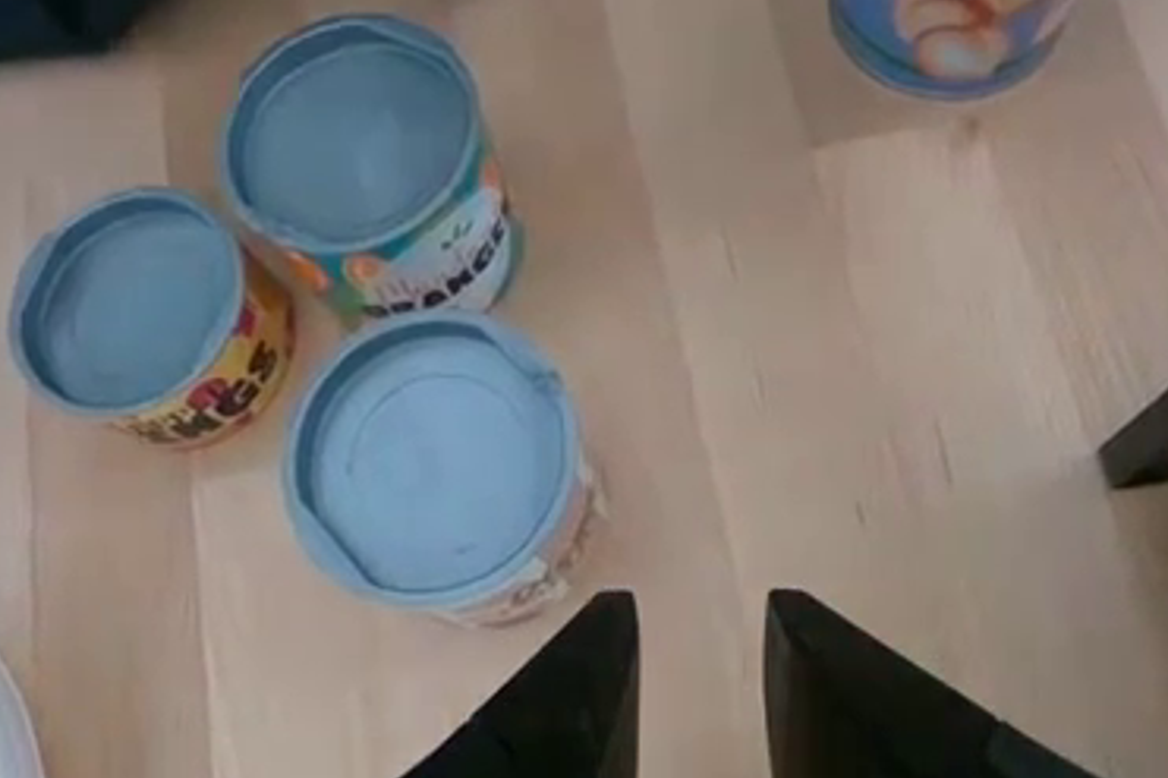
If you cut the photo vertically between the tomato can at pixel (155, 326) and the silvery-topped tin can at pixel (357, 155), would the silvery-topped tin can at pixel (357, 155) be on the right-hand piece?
yes
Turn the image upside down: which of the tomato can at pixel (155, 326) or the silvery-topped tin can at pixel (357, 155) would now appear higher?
the tomato can
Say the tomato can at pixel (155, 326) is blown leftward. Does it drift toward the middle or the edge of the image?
the edge
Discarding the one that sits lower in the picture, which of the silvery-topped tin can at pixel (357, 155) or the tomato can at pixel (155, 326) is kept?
the silvery-topped tin can
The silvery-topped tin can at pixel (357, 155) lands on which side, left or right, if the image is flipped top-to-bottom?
left
